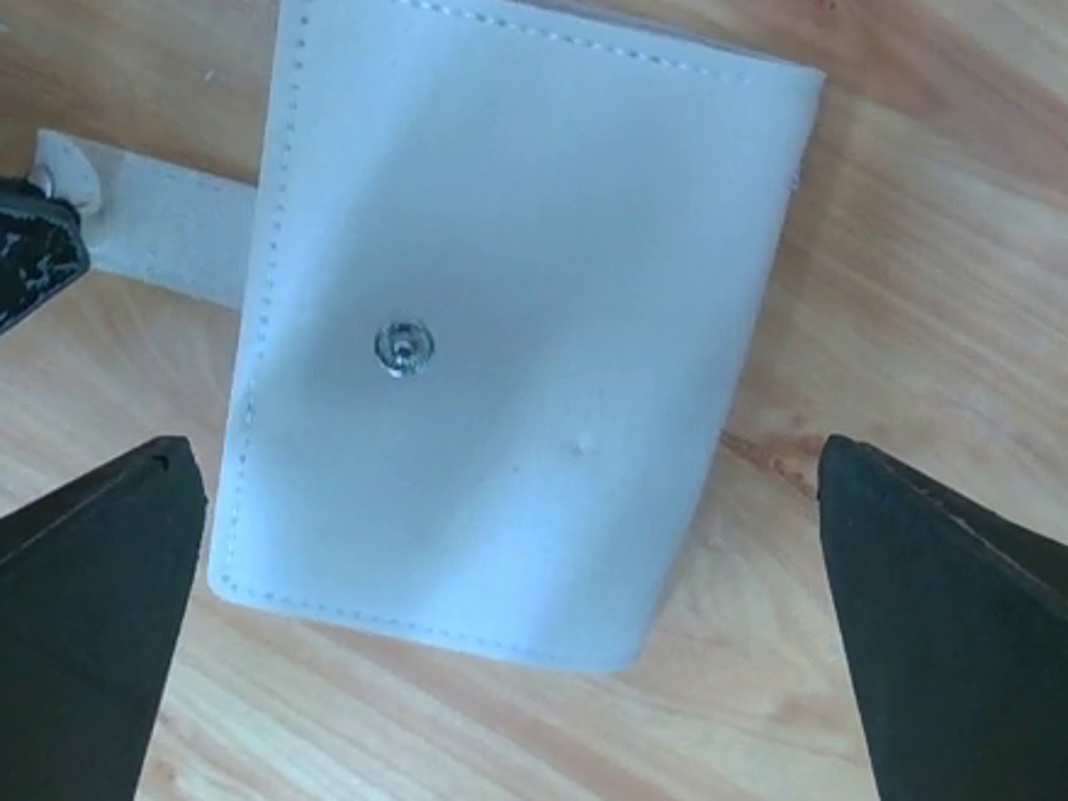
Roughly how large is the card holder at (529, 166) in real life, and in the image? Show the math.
Real size ≈ 10.6 cm
Opposite edges: (403, 637), (561, 4)
Apparent size = √((561 − 403)² + (637 − 4)²) = 652 px
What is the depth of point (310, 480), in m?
0.171
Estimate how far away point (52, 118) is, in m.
0.174
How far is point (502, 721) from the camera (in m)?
0.203
